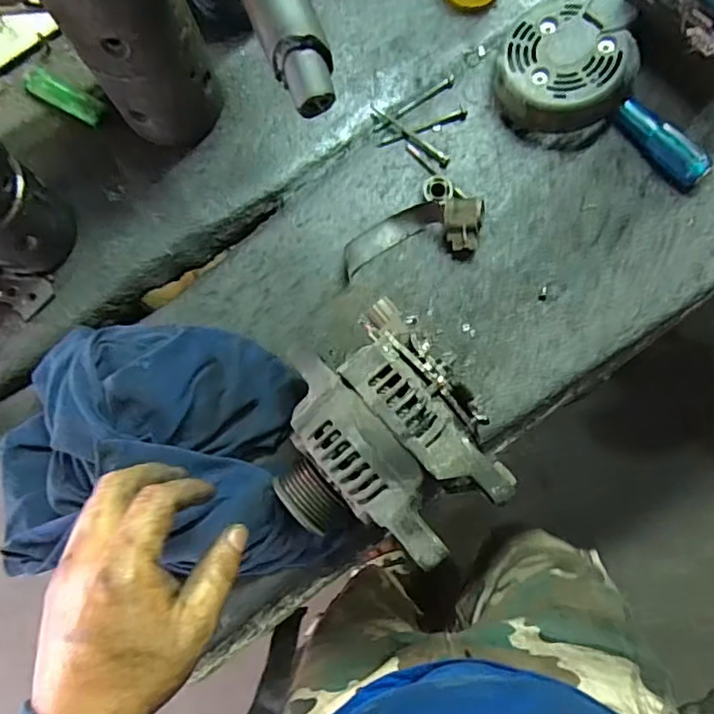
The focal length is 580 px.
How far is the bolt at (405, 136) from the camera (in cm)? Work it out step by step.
Endpoints: (370, 111), (447, 166)
Physical size ≈ 8.3 cm
Size in pixels = √((447 - 370)² + (166 - 111)²) = 95 px
Depth = focal length × physical size / size in pixels = 580 × 8.3 / 95 = 50.7 cm
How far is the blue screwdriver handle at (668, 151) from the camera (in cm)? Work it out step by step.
Endpoints: (620, 106), (701, 181)
Physical size ≈ 9.5 cm
Size in pixels = √((701 - 620)² + (181 - 106)²) = 110 px
Depth = focal length × physical size / size in pixels = 580 × 9.5 / 110 = 50.1 cm
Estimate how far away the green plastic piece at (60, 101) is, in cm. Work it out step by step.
Endpoints: (24, 76), (105, 115)
Physical size ≈ 8.1 cm
Size in pixels = √((105 - 24)² + (115 - 76)²) = 90 px
Depth = focal length × physical size / size in pixels = 580 × 8.1 / 90 = 52.2 cm
